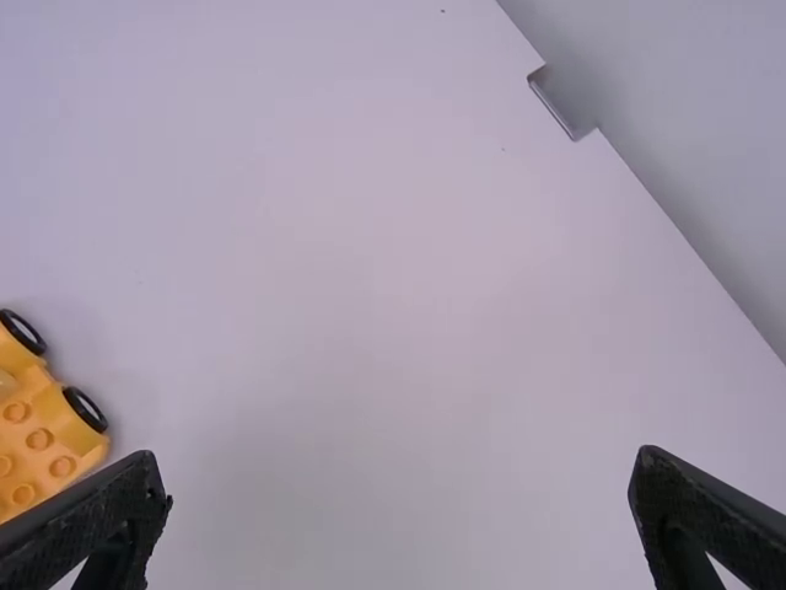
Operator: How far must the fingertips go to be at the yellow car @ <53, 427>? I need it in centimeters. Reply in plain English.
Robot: The gap between the jaw tips and the yellow car @ <53, 427> is about 19.3cm.
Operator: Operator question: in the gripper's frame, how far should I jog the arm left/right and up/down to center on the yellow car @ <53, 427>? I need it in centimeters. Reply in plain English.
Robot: Aligning the claw with the yellow car @ <53, 427> in the tool frame takes 15.3cm to the left and 7.0cm down.
